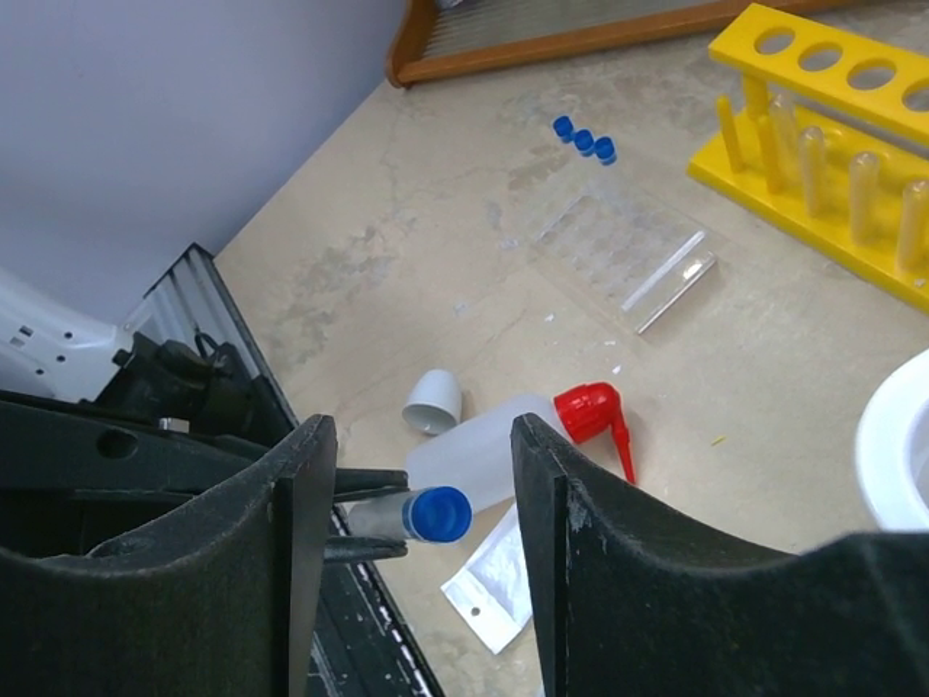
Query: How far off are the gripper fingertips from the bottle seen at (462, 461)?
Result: ~270 millimeters
